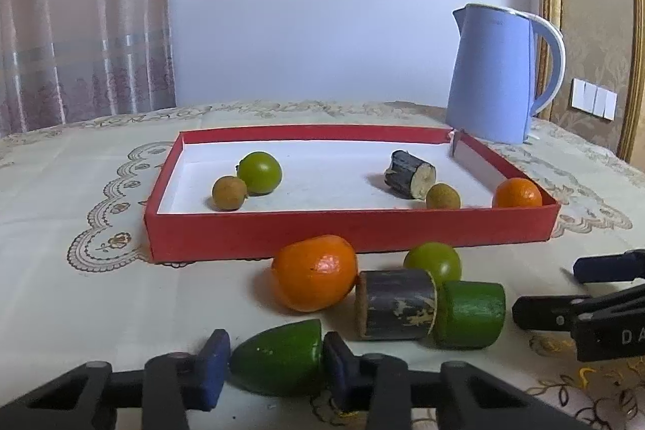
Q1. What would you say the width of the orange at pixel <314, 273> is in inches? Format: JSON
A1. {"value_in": 1.7}

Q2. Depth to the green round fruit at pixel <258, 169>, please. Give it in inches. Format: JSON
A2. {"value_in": 11.6}

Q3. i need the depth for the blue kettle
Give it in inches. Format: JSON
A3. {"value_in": 19.9}

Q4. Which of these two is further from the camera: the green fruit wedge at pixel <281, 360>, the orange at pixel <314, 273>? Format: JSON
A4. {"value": "orange"}

